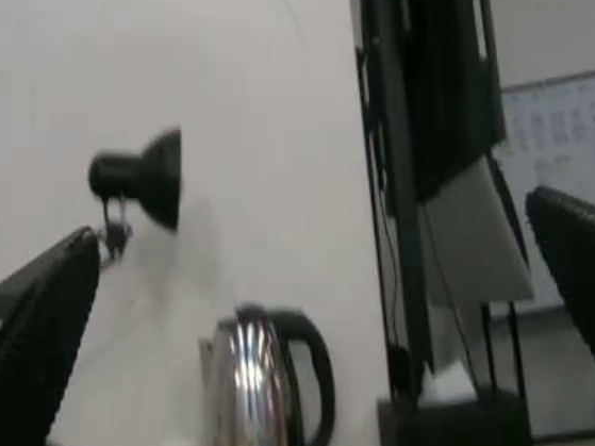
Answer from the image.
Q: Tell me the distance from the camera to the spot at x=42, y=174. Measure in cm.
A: 98.9cm
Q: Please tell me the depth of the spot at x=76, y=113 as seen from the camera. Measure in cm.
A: 99.8cm
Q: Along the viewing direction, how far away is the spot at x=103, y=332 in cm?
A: 91.9cm
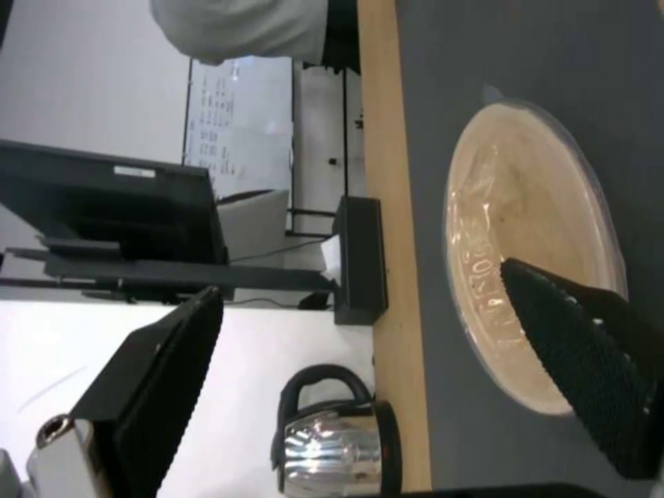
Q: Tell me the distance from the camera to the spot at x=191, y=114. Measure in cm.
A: 309.9cm
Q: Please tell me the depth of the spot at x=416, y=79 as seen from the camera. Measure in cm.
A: 61.7cm
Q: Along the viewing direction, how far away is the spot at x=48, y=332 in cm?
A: 70.5cm
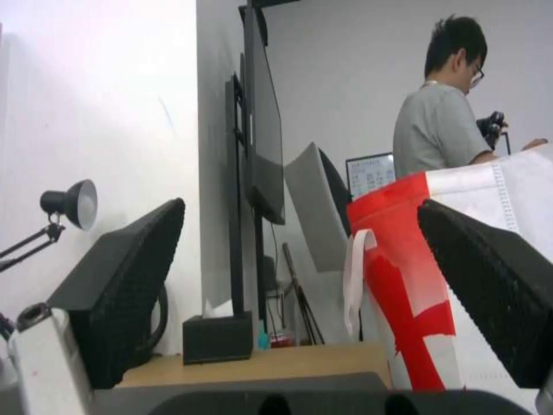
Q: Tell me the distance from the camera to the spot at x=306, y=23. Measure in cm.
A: 377.5cm
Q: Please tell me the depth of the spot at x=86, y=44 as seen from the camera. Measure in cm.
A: 117.6cm
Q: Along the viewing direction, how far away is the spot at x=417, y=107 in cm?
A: 112.2cm
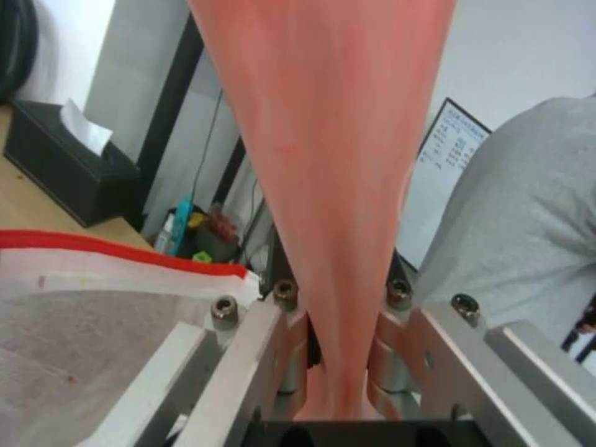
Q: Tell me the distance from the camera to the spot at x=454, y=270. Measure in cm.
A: 68.9cm
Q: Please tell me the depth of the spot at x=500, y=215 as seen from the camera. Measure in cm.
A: 64.5cm
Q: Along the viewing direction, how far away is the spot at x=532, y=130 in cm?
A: 64.2cm
